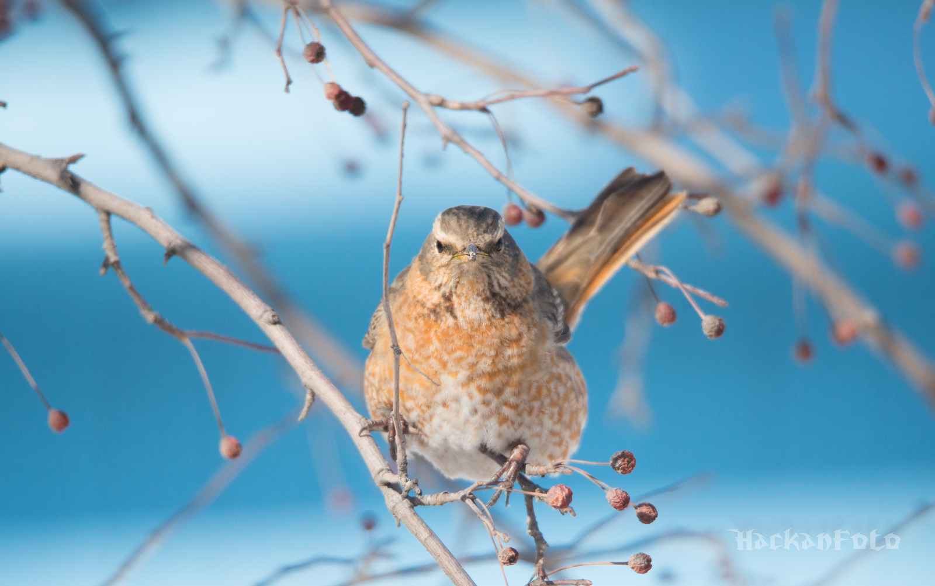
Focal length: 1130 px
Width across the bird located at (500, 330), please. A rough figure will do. 4 in
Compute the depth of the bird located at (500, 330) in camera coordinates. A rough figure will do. 20 in
